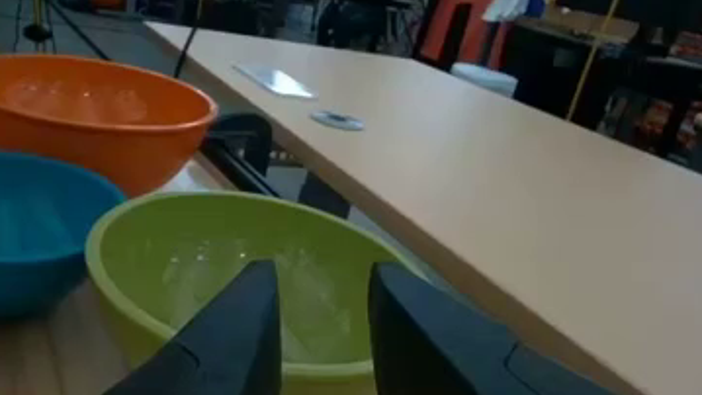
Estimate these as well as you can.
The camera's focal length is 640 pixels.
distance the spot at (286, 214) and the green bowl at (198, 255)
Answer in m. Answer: Just about 0.06 metres.
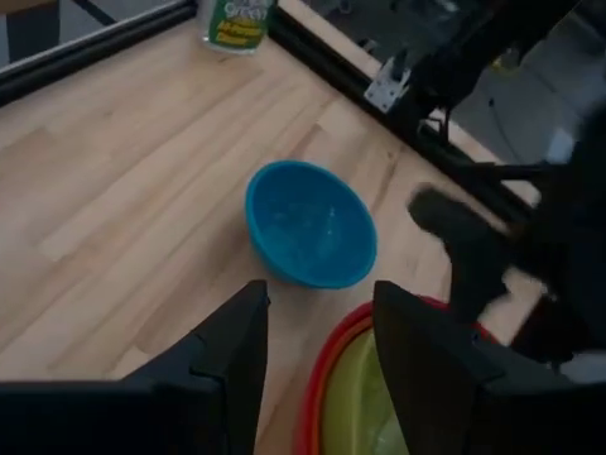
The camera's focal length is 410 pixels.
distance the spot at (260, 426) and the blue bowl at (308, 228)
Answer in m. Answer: Just about 0.22 metres.
